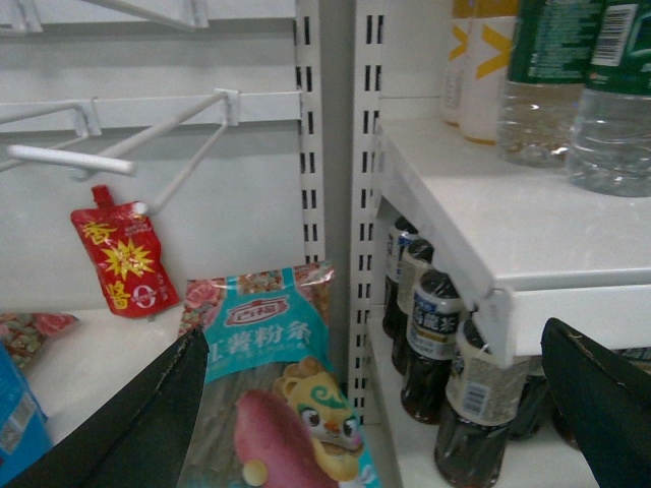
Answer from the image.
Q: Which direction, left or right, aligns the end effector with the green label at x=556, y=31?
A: It's right for the green label at x=556, y=31.
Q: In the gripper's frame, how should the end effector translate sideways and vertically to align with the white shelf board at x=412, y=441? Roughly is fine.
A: The gripper should go 8 cm to the right and 33 cm down.
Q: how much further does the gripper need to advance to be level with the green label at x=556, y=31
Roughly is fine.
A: The green label at x=556, y=31: 23 cm.
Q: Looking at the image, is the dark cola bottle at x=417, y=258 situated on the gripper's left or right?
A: Right for the dark cola bottle at x=417, y=258.
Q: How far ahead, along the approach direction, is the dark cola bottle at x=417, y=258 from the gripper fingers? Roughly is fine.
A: 30 cm in the pointing direction.
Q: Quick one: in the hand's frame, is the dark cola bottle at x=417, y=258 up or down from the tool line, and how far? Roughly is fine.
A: For the arm to point straight at the dark cola bottle at x=417, y=258, its up/down shift in gripper coordinates is 16 cm down.
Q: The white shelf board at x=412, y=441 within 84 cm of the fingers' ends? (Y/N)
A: Y.
